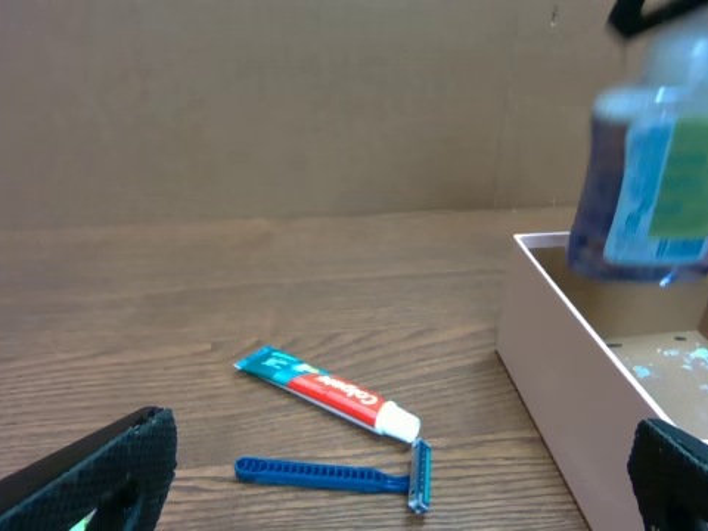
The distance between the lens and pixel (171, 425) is 10.0 cm.
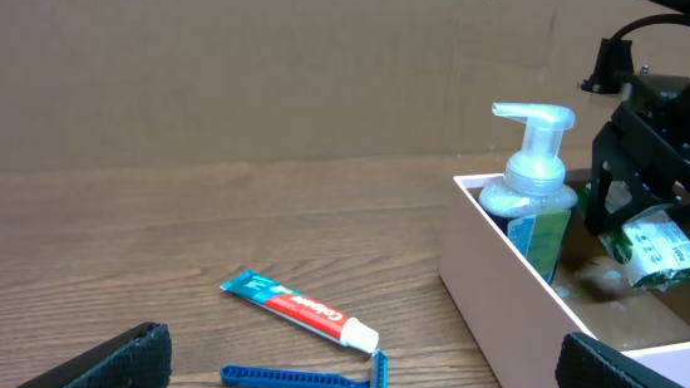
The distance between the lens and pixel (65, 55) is 52.0 cm.
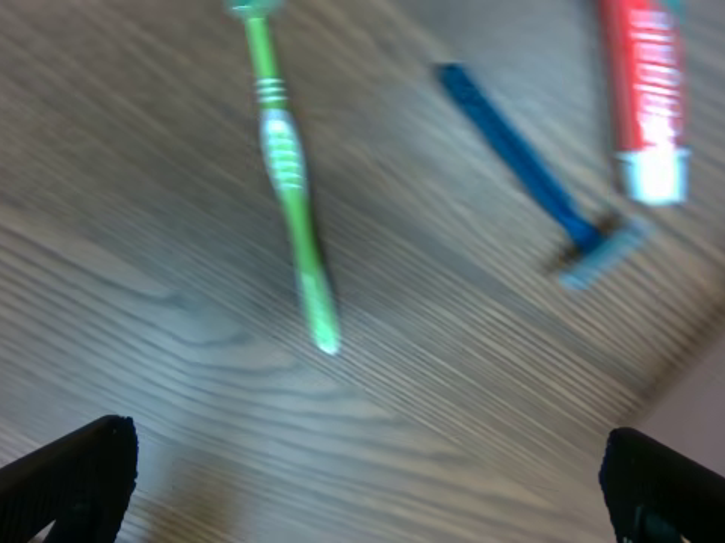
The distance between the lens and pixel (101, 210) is 22.6 cm.
